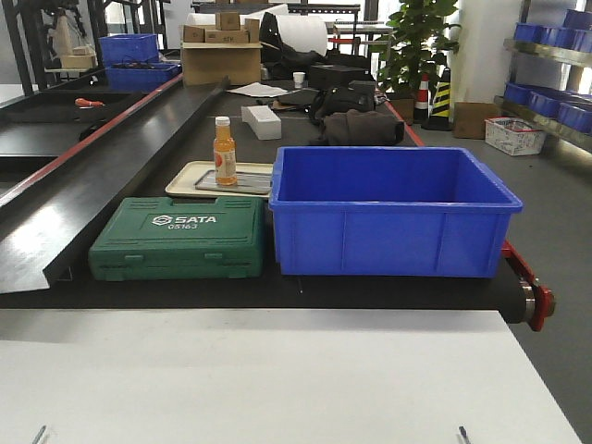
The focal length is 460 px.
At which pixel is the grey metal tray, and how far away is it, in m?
(247, 183), 1.375 m
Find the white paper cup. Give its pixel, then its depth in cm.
(298, 78), 267.9 cm
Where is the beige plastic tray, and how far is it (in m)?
(183, 182), 1.383 m
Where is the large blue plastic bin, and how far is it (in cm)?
(337, 211), 86.3 cm
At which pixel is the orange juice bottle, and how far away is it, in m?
(225, 146), 1.326 m
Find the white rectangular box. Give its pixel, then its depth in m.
(266, 126), 1.765 m
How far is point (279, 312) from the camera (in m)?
0.91
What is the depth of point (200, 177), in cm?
142.1
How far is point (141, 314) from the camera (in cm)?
90.8
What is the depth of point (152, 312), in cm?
91.6
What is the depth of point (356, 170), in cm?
118.2
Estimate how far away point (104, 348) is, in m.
0.82
